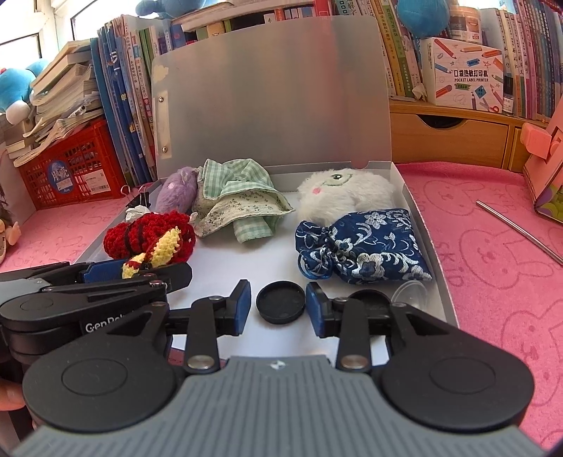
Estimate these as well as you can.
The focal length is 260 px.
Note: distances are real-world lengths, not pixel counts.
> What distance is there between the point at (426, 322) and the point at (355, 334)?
0.025 metres
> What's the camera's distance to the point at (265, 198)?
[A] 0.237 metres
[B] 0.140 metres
[A] 0.237 metres
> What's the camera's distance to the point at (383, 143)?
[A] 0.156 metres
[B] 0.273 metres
[B] 0.273 metres
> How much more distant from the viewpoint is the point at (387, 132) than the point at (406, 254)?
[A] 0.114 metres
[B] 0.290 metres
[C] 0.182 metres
[A] 0.114 metres
